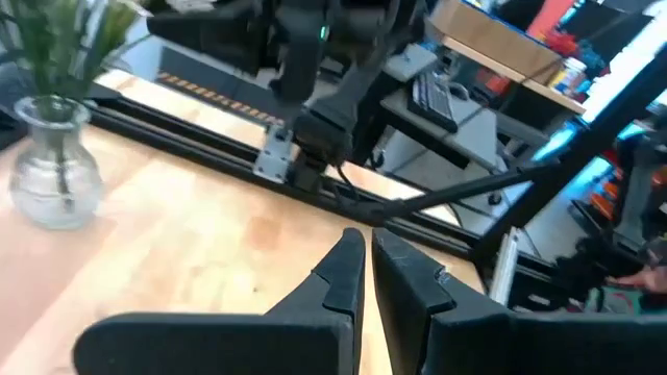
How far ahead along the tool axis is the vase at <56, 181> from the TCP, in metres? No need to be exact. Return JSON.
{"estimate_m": 0.21}

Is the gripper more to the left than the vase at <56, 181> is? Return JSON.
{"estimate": false}

